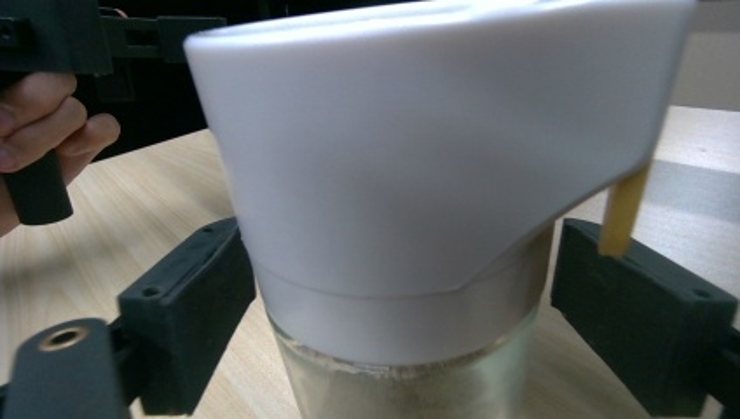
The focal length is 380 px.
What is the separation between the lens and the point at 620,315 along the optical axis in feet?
0.243

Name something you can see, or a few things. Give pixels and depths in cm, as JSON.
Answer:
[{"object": "cap", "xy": [419, 157], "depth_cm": 5.0}]

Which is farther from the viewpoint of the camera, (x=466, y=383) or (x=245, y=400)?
(x=245, y=400)

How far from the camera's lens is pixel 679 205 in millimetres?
264

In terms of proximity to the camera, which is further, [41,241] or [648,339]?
[41,241]

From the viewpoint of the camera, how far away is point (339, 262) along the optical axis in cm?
5.9

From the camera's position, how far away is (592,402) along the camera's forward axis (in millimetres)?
153

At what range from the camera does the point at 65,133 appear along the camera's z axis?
19.9 cm

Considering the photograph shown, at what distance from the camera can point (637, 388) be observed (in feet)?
0.232

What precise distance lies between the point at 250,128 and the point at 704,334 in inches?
3.08

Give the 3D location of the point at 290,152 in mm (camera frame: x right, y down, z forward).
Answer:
(-11, -8, 52)

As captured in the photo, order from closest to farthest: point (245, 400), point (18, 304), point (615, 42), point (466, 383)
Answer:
1. point (615, 42)
2. point (466, 383)
3. point (245, 400)
4. point (18, 304)

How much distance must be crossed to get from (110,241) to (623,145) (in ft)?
1.146

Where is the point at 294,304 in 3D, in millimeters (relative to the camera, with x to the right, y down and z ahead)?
(-14, 17, 68)

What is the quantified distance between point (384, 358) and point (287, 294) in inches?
0.81

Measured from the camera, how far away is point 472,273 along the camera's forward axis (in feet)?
0.200

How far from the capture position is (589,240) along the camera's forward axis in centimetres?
8.2

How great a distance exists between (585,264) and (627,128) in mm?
37
